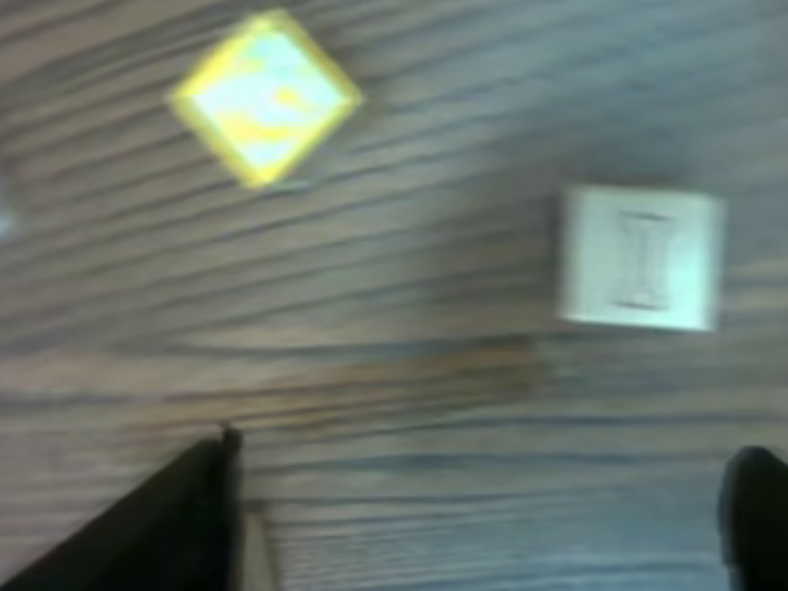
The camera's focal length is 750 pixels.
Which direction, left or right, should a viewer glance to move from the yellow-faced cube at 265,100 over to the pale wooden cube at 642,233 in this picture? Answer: right
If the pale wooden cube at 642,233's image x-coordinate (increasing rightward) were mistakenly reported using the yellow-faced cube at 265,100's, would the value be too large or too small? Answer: too small
